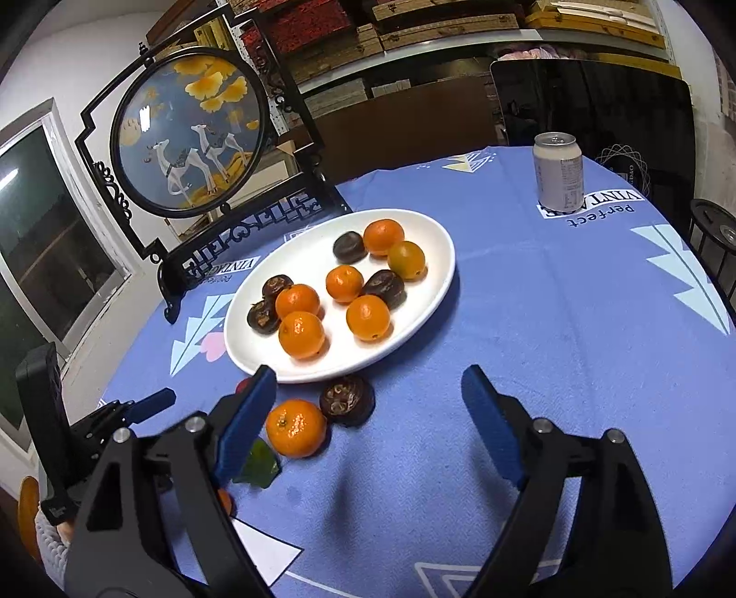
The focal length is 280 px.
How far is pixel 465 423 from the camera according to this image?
16.3 cm

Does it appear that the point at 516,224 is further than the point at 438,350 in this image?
Yes

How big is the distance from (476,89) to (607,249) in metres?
0.900

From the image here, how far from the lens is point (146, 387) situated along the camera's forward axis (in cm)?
31.1

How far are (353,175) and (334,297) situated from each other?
3.254 feet

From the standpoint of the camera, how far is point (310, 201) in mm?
480

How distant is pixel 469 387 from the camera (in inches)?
4.16

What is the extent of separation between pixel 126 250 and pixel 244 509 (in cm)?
141.6

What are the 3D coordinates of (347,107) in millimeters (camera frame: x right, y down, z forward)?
(-82, -731, 952)

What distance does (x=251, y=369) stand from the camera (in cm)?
21.9

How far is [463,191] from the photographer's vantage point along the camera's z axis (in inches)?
15.44

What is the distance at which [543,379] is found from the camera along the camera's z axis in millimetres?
161

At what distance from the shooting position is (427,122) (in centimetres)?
91.0

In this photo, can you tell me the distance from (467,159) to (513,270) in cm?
32.7

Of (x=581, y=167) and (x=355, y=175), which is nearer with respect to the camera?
(x=581, y=167)

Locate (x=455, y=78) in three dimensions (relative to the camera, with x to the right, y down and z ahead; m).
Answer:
(0.314, -0.766, 0.766)

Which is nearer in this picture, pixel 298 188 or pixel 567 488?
pixel 567 488
